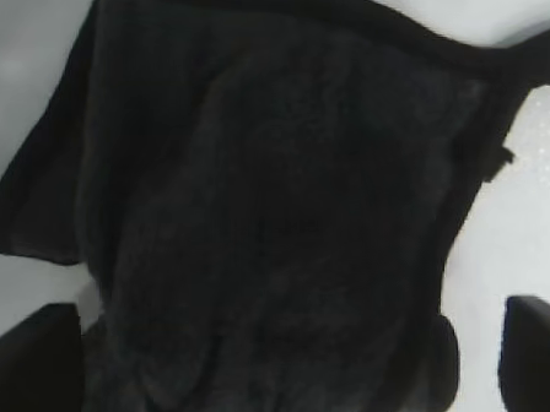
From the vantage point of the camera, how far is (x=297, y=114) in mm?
152

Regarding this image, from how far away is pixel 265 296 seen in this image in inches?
5.53

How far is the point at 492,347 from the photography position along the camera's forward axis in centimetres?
16.8

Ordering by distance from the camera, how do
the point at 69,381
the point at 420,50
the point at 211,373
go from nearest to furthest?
1. the point at 69,381
2. the point at 211,373
3. the point at 420,50

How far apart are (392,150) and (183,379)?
7.3cm

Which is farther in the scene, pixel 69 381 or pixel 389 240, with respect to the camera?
pixel 389 240

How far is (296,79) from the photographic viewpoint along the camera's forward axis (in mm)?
153

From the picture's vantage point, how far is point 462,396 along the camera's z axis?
17.1cm

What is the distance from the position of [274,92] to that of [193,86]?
0.79 inches

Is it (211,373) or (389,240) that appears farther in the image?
(389,240)

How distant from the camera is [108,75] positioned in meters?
0.150

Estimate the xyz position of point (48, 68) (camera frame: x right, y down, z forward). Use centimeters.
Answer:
(-6.0, -3.7, 16.7)

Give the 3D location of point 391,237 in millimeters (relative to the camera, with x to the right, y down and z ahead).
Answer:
(29, 8, 158)

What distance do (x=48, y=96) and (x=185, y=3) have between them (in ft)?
0.149

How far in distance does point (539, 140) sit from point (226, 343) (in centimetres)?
9.3

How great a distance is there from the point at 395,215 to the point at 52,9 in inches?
4.09

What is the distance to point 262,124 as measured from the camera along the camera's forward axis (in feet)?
0.489

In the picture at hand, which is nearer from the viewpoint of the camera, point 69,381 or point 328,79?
point 69,381

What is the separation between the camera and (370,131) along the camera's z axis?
155 mm

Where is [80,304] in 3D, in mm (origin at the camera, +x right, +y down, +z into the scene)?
(-54, 27, 176)

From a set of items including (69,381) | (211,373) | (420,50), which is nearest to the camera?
(69,381)

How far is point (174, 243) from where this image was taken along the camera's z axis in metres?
0.131

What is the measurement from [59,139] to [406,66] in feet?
0.295
